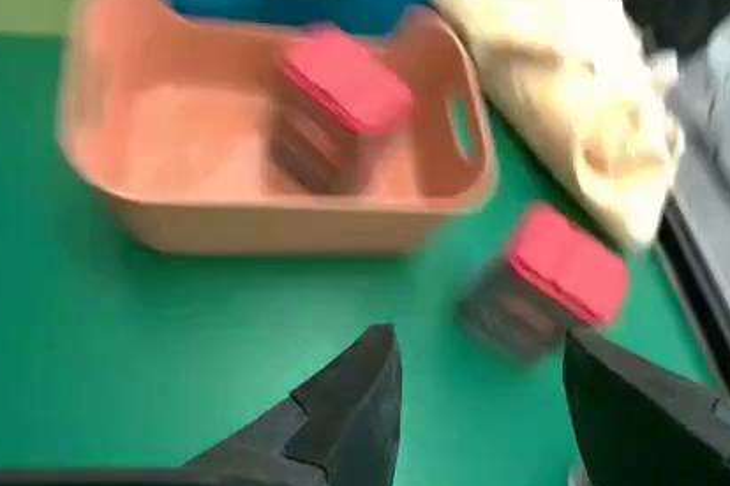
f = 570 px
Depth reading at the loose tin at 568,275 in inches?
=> 11.6in.
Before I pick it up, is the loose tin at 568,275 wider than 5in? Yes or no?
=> No.
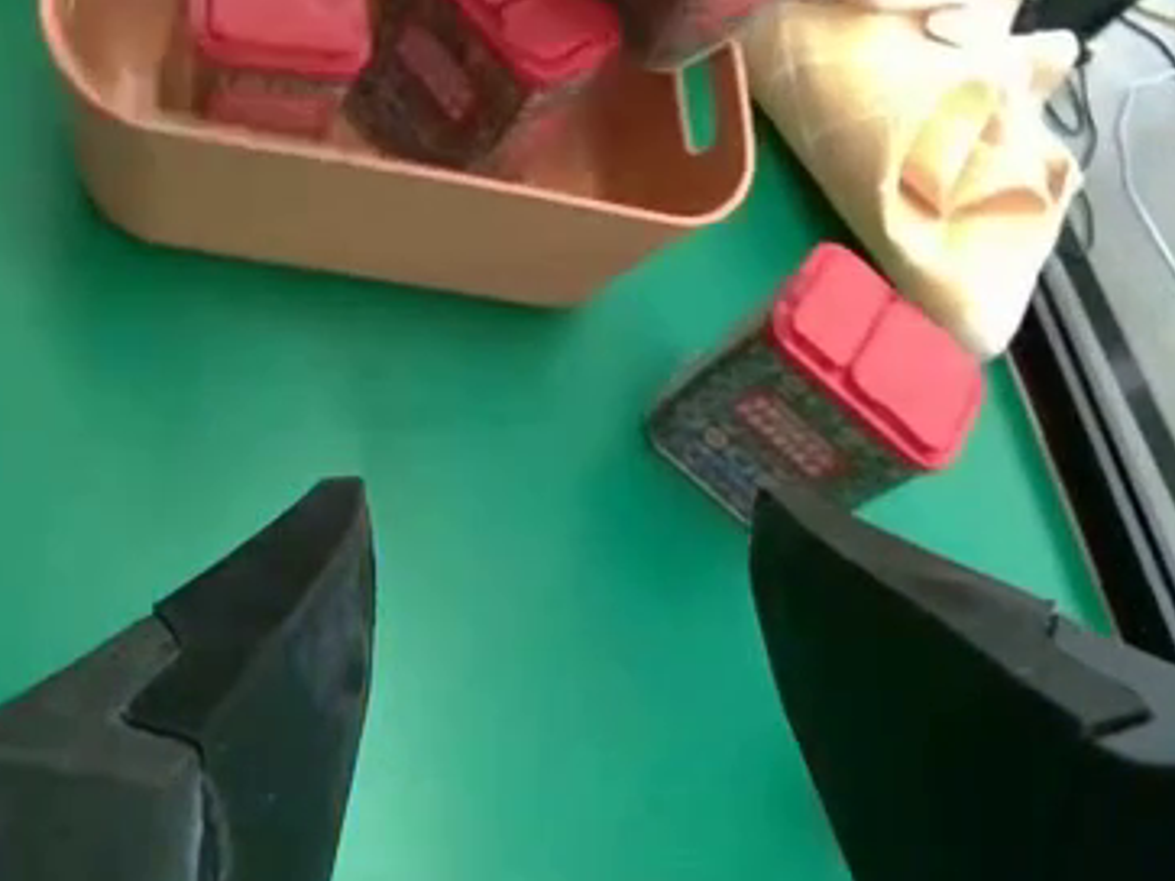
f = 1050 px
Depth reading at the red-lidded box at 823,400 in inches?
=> 11.8in.
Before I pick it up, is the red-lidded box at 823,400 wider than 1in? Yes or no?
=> Yes.
